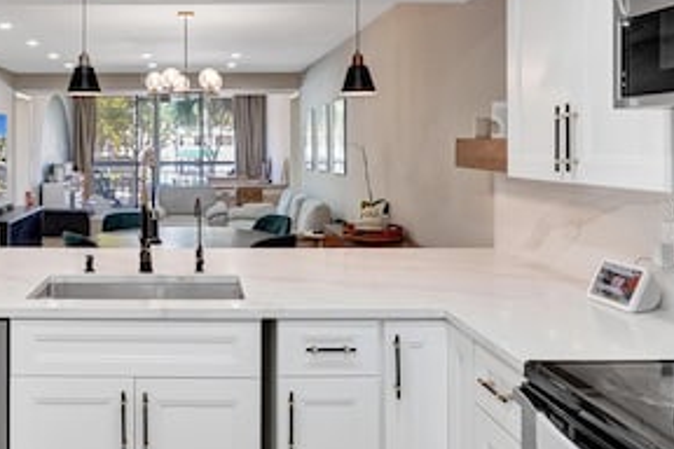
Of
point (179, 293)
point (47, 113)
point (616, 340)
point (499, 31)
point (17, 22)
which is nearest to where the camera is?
point (616, 340)

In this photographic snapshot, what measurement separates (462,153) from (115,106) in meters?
10.5

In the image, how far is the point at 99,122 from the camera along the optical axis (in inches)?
494

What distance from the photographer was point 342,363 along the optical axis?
248 centimetres

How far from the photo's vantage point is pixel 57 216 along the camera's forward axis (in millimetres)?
9518

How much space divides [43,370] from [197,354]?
0.49 meters

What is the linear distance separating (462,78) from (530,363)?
2.77 metres

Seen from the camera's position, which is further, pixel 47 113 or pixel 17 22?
pixel 47 113

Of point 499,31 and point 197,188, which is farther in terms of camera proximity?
point 197,188

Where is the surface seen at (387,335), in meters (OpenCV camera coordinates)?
(0.14, 0.34, 2.49)

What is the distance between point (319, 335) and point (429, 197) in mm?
2690

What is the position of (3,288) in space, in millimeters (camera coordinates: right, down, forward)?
(-1143, 228, 2500)

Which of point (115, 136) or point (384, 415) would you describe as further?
point (115, 136)

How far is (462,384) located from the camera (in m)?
2.45

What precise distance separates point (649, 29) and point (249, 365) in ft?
4.76

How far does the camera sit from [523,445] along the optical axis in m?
1.97

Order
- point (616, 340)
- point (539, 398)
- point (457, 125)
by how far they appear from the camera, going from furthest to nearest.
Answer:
point (457, 125) > point (616, 340) > point (539, 398)

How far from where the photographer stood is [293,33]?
6.80m

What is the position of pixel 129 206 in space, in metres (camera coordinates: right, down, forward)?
(-3.37, -0.27, 12.08)

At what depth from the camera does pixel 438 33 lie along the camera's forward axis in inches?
187

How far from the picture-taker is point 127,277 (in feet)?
9.38

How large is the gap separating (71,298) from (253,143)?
1028cm

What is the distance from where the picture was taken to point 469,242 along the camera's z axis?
14.2 feet
